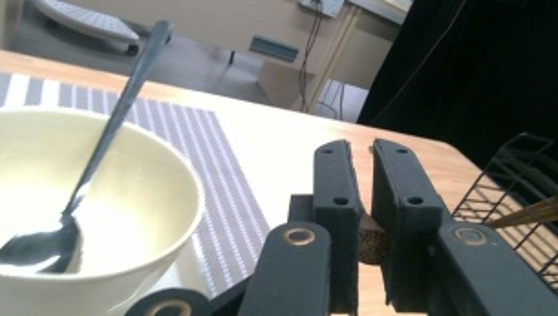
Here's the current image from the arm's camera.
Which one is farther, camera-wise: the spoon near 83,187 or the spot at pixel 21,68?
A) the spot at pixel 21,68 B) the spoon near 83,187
A)
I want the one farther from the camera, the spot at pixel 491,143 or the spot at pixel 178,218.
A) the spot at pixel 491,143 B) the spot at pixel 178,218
A)
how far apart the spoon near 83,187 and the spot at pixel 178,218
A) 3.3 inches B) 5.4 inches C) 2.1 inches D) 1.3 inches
C)
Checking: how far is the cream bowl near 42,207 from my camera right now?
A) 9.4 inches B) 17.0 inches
A)
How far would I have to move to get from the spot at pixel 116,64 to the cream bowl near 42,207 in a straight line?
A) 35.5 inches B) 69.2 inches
B)
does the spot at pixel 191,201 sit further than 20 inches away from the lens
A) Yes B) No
B)
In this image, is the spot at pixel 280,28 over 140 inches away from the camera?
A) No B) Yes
A)
